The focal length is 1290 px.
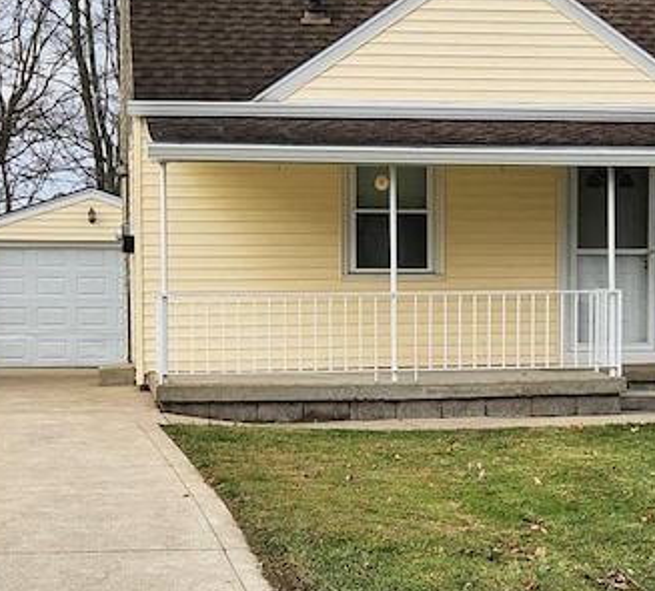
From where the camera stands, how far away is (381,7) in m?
14.6

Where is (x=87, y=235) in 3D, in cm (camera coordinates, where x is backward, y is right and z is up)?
(-2105, -388, 97)

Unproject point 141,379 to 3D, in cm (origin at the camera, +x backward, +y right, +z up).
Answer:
(-1459, -210, -95)

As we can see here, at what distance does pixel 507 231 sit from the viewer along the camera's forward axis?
13.8 metres

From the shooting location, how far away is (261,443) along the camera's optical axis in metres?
10.3

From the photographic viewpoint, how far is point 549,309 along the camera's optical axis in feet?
44.8

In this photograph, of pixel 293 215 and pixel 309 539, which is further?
pixel 293 215

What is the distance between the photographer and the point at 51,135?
3125 cm

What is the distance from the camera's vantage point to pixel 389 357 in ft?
44.8

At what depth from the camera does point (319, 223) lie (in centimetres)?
1360

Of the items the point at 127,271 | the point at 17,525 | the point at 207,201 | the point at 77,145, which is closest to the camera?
the point at 17,525

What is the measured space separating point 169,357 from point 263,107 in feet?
9.09

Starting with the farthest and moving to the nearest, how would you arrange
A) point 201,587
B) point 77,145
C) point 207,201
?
point 77,145
point 207,201
point 201,587

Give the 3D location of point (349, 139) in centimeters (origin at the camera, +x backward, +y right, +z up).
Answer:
(-1220, 21, 147)

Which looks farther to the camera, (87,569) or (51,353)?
(51,353)

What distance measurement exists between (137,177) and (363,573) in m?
9.20

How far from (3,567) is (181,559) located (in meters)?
0.85

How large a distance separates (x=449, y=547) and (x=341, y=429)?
473 cm

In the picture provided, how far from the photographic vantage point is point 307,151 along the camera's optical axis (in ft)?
39.0

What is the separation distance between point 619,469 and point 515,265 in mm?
5185

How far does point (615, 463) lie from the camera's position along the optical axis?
9.14 m

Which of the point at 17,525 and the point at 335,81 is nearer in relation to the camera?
the point at 17,525

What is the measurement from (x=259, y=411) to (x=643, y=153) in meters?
4.35
